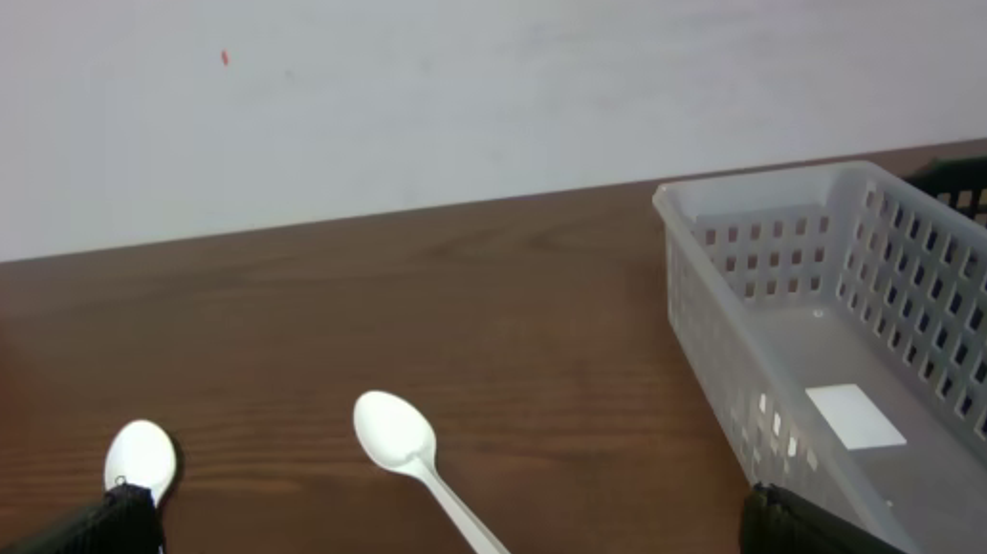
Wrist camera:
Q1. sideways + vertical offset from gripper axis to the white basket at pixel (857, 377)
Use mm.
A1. Right 228 mm, down 114 mm

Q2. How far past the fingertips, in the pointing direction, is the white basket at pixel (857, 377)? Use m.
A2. 0.214 m

